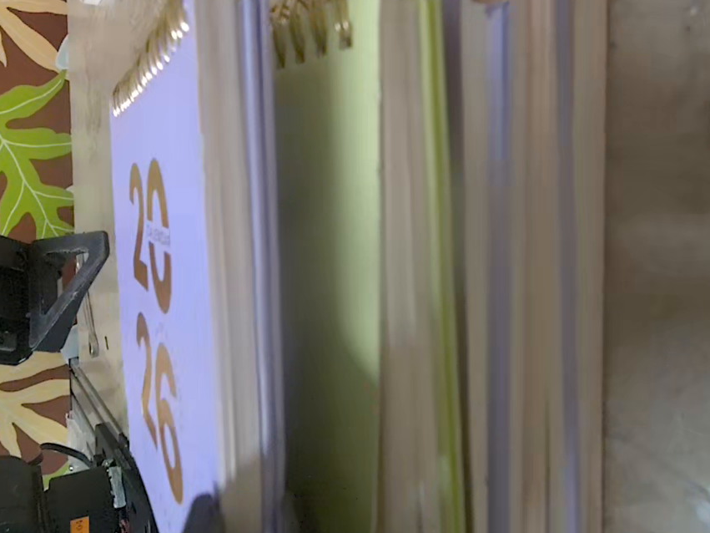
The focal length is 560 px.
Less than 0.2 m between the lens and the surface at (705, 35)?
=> yes
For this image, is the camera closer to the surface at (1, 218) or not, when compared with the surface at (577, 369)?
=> no
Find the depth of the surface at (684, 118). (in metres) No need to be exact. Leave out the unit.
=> 0.13
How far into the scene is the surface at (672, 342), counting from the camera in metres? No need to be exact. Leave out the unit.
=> 0.14
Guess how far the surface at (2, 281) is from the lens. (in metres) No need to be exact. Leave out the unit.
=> 0.31
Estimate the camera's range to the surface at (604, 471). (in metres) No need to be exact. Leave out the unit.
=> 0.15
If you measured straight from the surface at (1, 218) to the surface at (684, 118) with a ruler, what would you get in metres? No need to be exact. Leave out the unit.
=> 0.77
